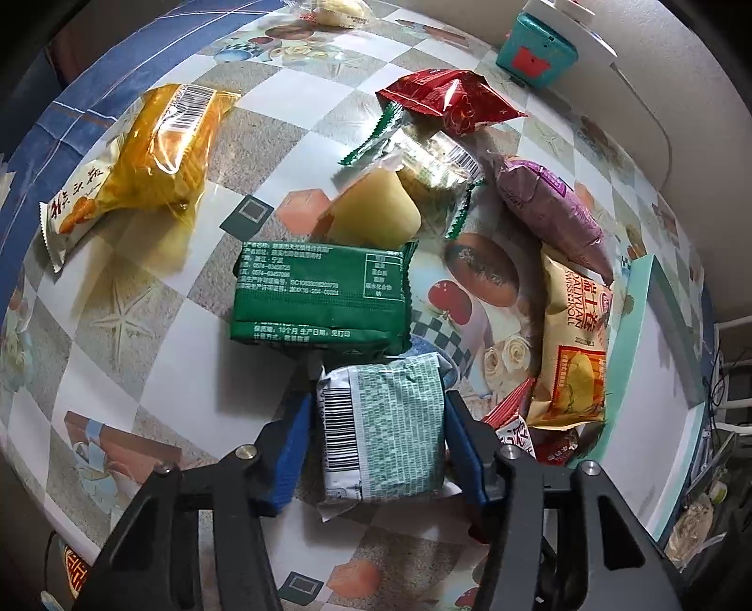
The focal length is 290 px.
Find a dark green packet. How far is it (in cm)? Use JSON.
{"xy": [319, 295], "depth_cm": 10.9}
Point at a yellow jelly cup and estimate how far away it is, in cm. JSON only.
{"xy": [377, 213], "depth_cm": 11.6}
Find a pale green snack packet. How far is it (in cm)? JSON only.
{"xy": [386, 428], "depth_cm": 10.5}
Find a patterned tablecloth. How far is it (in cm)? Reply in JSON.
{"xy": [140, 328], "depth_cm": 11.0}
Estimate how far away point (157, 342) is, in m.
0.112
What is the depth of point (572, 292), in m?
0.132
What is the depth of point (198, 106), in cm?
10.1
